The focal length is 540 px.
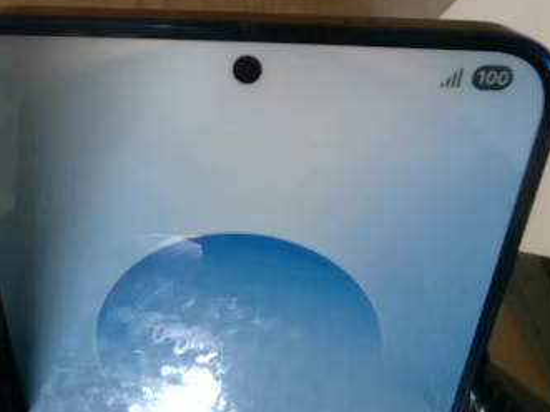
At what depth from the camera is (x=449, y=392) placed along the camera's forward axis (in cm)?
8.8

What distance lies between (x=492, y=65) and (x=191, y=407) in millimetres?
67

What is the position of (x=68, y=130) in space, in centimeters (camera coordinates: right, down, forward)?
(-2.6, -0.9, 6.6)

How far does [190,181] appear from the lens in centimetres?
6.9

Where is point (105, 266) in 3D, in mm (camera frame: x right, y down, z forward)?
(-24, 9, 75)

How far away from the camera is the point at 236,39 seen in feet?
0.20

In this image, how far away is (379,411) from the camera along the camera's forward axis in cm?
8.9

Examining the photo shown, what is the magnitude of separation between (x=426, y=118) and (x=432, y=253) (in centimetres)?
2.0

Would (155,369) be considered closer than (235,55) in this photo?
No

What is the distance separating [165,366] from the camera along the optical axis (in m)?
0.08

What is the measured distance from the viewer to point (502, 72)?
0.06 metres

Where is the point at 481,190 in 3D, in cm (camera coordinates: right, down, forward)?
(2.6, -0.2, 7.1)

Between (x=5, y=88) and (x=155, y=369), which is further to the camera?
(x=155, y=369)

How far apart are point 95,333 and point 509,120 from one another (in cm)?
6.4

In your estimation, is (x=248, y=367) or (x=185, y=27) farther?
(x=248, y=367)

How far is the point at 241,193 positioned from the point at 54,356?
1.62 inches

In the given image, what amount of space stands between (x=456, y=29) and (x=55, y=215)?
0.06m

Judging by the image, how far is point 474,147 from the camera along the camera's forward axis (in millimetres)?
68

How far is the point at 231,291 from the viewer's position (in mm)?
78

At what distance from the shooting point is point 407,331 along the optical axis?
81mm
